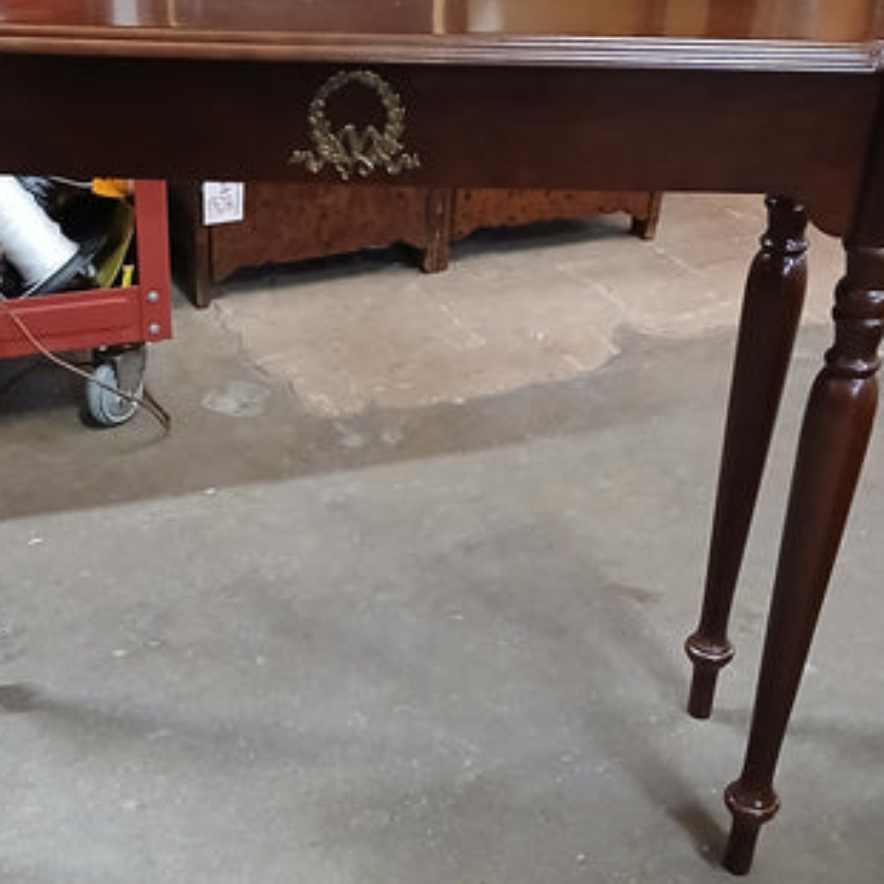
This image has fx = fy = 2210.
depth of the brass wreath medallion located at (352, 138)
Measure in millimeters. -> 1571 millimeters from the camera.
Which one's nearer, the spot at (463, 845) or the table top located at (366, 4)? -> The table top located at (366, 4).
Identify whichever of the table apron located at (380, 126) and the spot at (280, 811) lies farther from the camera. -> The spot at (280, 811) is the farther one.
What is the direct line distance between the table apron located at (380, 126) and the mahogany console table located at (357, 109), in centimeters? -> Straight line: 2.1 centimeters.
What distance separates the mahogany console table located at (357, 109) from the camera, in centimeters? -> 156.0 centimeters or so.
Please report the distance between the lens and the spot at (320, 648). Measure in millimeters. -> It's roughly 2188 millimeters from the lens.
